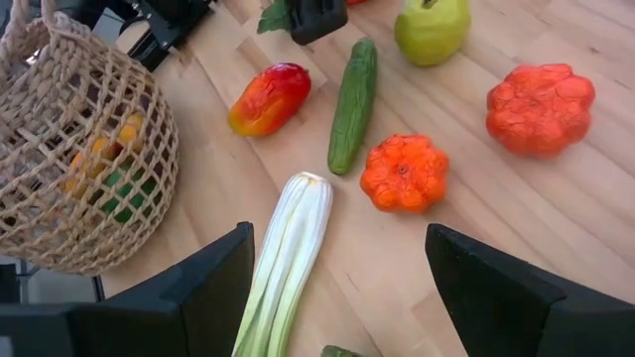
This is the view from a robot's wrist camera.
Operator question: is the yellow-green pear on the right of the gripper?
yes
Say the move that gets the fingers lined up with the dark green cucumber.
31 mm to the right / 13 mm up
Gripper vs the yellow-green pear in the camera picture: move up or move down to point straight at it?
up
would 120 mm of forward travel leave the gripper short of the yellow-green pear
yes
